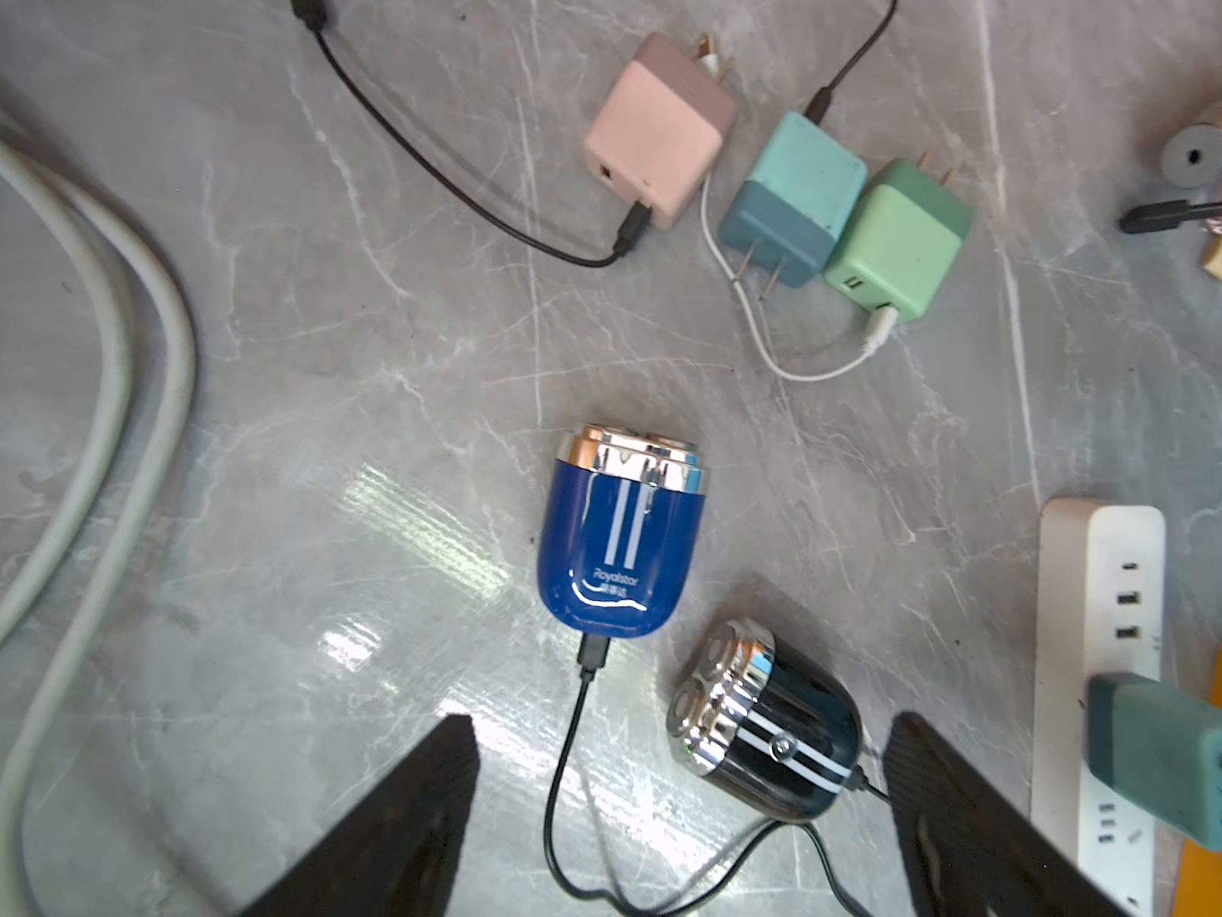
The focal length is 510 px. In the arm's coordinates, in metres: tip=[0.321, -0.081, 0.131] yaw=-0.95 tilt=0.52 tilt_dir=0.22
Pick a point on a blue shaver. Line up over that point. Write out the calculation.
Blue shaver: at (622, 517)
Spot straight below the gripper: (633, 605)
Offset right in the picture ≈ -0.004 m
Offset up in the picture ≈ 0.029 m
Picture right, in the arm's axes = (cos(yaw), sin(yaw)) = (cos(-0.95), sin(-0.95)) = (0.582, -0.813)
Picture up, in the arm's axes = (-sin(yaw), cos(yaw)) = (0.813, 0.582)
Move = offset right × picture right + offset up × picture up = -0.004 × (0.582, -0.813) + 0.029 × (0.813, 0.582) = (0.021, 0.020) m
Target = tip + move = (0.321, -0.081) + (0.021, 0.020) = (0.342, -0.061) m
Length of the move = √(0.021² + 0.020²) = 0.029 m
Lined up already (within 0.02 m)? 0.029 ≥ 0.02, so no
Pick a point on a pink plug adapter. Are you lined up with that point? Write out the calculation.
Pink plug adapter: at (664, 122)
Spot straight below the gripper: (633, 605)
Offset right in the picture ≈ 0.011 m
Offset up in the picture ≈ 0.159 m
Picture right, in the arm's axes = (cos(yaw), sin(yaw)) = (cos(-0.95), sin(-0.95)) = (0.582, -0.813)
Picture up, in the arm's axes = (-sin(yaw), cos(yaw)) = (0.813, 0.582)
Move = offset right × picture right + offset up × picture up = 0.011 × (0.582, -0.813) + 0.159 × (0.813, 0.582) = (0.136, 0.084) m
Target = tip + move = (0.321, -0.081) + (0.136, 0.084) = (0.457, 0.003) m
Length of the move = √(0.136² + 0.084²) = 0.160 m
Lined up (within 0.02 m)? 0.160 ≥ 0.02, so no
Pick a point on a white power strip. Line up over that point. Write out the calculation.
White power strip: at (1101, 545)
Spot straight below the gripper: (633, 605)
Offset right in the picture ≈ 0.199 m
Offset up in the picture ≈ 0.012 m
Picture right, in the arm's axes = (cos(yaw), sin(yaw)) = (cos(-0.95), sin(-0.95)) = (0.582, -0.813)
Picture up, in the arm's axes = (-sin(yaw), cos(yaw)) = (0.813, 0.582)
Move = offset right × picture right + offset up × picture up = 0.199 × (0.582, -0.813) + 0.012 × (0.813, 0.582) = (0.126, -0.155) m
Target = tip + move = (0.321, -0.081) + (0.126, -0.155) = (0.447, -0.236) m
Length of the move = √(0.126² + (-0.155)²) = 0.200 m
Lined up already (within 0.02 m)? 0.200 ≥ 0.02, so no
